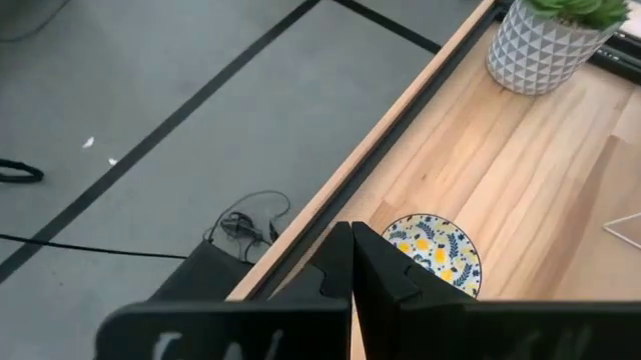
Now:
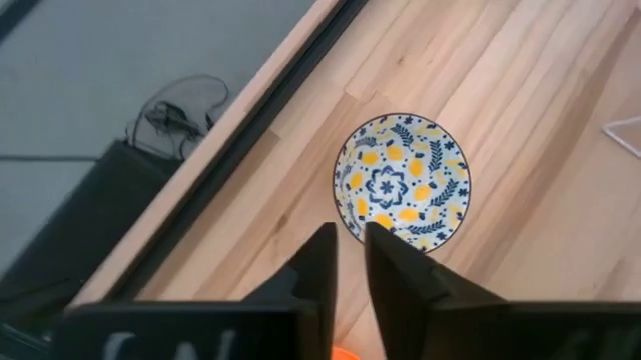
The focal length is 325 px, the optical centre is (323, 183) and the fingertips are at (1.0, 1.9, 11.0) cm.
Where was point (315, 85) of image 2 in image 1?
[362, 196]
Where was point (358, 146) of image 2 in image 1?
[392, 238]
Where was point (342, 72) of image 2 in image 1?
[381, 187]
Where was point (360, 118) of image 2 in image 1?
[393, 218]
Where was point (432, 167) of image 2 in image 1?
[452, 255]
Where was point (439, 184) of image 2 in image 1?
[458, 268]
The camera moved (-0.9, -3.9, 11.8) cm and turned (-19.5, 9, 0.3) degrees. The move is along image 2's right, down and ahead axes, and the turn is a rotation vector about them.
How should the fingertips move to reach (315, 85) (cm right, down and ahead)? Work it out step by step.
Same point in image 1: (362, 196)
Lens distortion: small
Corrected for the turn = (362, 196) rotated by (19.5, -9, -0.3) degrees = (311, 82)
Shift in x = 311 - 315 = -4 px, too small to triangulate
Estimated depth ≈ 32.5 cm
Right of the camera = (x - centre x) × depth / focal length = (315 - 323) × 32.5 / 325 = -0.8 cm
Down from the camera = (y - centre y) × depth / focal length = (85 - 183) × 32.5 / 325 = -9.8 cm
Offset = (right, down, depth) - fingertips = (-0.8, -9.8, 32.5) - (1.0, 1.9, 11.0) = (-1.8, -11.7, 21.5) cm
Would closing now pinch that exact spot? no
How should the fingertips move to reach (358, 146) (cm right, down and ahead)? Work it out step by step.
Same point in image 1: (392, 238)
Lens distortion: small
Corrected for the turn = (392, 238) rotated by (19.5, -9, -0.3) degrees = (340, 126)
Shift in y = 126 - 146 = -20 px
Pixels from centre = 126 - 183 = -57 px
Depth = (focal length × move down - pixels from centre × move ahead) / shift = (325 × (-3.9) - (-57) × 11.8) / (-20) = (-1267.5 - (-672.6)) / (-20) = -594.9 / (-20) = 29.7 cm
Right of the camera = (x - centre x) × depth / focal length = (358 - 323) × 29.7 / 325 = 3.2 cm
Down from the camera = (y - centre y) × depth / focal length = (146 - 183) × 29.7 / 325 = -3.4 cm
Offset = (right, down, depth) - fingertips = (3.2, -3.4, 29.7) - (1.0, 1.9, 11.0) = (2.2, -5.3, 18.7) cm
Would closing now pinch that exact spot? no
